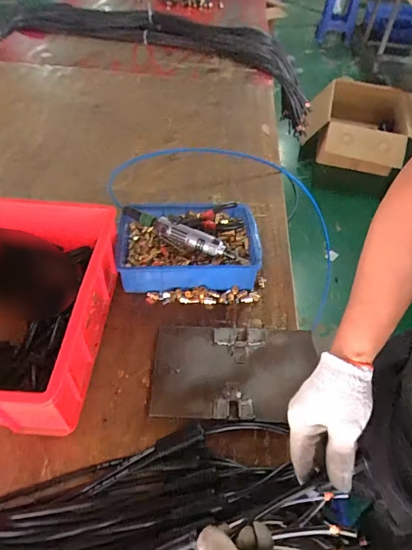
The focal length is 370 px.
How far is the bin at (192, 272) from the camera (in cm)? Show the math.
Edge pixels: (115, 248), (262, 248)
True size: about 32.3 cm
Apparent size = 262 - 115 = 147 px
Depth = focal length * true size / apparent size = 370 * 32.3 / 147 = 81.3 cm
